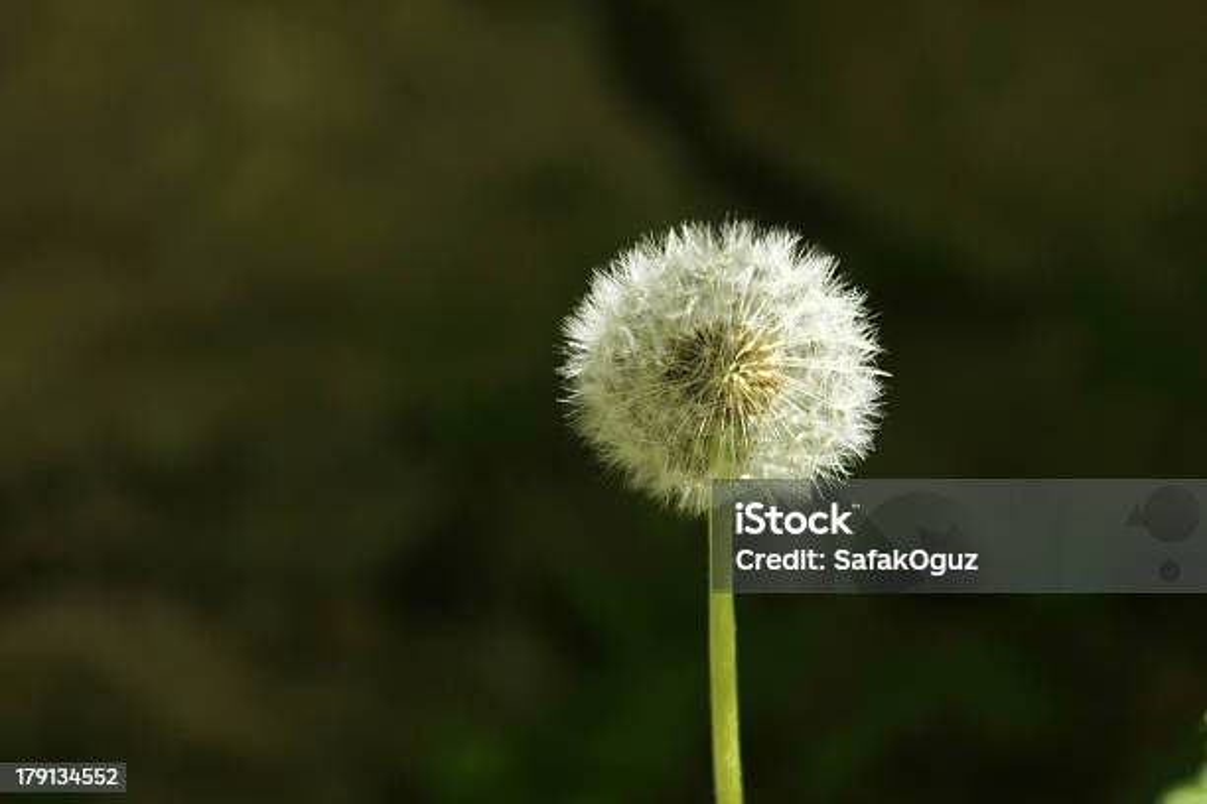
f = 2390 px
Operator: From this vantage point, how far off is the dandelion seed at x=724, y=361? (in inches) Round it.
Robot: Approximately 13 inches.
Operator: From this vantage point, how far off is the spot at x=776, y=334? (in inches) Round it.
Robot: Approximately 13 inches.
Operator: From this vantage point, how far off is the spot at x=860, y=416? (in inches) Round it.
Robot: Approximately 14 inches.
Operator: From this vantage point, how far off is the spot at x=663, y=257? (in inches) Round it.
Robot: Approximately 14 inches.
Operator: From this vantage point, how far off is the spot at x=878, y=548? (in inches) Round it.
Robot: Approximately 15 inches.
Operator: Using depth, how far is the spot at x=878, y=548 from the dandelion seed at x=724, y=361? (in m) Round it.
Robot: Roughly 0.07 meters.
